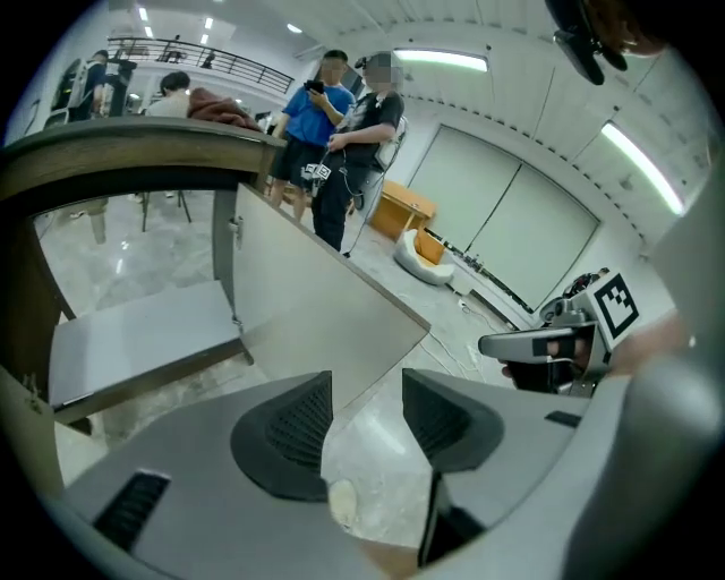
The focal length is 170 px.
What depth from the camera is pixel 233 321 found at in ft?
1.367

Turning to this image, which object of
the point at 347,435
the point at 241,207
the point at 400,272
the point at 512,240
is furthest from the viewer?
the point at 512,240

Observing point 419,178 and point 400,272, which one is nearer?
point 400,272

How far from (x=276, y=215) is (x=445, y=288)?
8.545 ft

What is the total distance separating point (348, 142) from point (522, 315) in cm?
361.3

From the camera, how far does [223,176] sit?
0.201 meters

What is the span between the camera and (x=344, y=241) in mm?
2097

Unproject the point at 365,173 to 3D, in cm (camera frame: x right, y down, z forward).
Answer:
(-0.2, -76.8, 103.6)

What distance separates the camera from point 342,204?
106.7 cm

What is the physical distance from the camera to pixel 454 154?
8.534 feet

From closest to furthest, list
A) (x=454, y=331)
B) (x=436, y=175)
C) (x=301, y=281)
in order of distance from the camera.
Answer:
(x=301, y=281), (x=454, y=331), (x=436, y=175)

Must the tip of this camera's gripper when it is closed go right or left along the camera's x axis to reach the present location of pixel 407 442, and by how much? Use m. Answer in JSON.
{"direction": "right", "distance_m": 0.177}

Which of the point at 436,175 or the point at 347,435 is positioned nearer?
the point at 347,435

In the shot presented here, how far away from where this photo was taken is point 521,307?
247.4 cm

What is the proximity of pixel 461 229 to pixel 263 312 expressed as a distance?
349.2cm

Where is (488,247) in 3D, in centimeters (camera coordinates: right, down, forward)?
(226.1, -73.0, 271.3)

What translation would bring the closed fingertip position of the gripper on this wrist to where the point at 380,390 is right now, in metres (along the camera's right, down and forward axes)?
(0.064, 0.459, 0.663)

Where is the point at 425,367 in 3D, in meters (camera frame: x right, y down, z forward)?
(0.392, 0.529, 1.031)

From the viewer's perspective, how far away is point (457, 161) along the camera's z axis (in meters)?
2.619

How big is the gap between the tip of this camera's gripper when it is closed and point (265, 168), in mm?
348

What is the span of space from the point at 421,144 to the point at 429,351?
3788mm

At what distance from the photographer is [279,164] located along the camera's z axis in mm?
1100

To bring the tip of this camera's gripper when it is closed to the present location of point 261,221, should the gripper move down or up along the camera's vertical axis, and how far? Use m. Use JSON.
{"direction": "up", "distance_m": 0.151}

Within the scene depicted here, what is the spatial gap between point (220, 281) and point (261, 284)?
514 mm

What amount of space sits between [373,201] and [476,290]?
2.547m

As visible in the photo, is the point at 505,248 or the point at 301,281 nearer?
the point at 301,281

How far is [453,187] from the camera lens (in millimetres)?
2793
